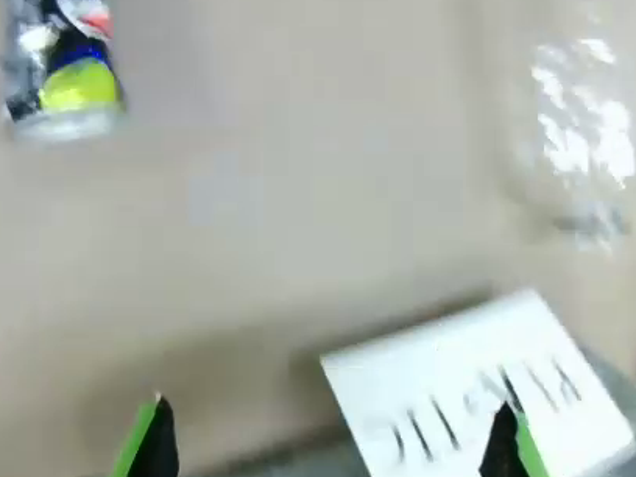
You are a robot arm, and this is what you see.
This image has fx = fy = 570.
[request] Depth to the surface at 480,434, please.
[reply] 23.3 cm.
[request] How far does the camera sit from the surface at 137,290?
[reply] 25.7 cm.
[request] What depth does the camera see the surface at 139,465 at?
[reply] 11.2 cm.
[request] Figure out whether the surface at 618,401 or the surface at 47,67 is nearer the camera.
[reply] The surface at 47,67.
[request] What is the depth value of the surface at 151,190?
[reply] 25.6 cm.
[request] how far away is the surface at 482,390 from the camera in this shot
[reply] 24.9 cm.
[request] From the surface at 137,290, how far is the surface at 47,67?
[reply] 11.2 cm.
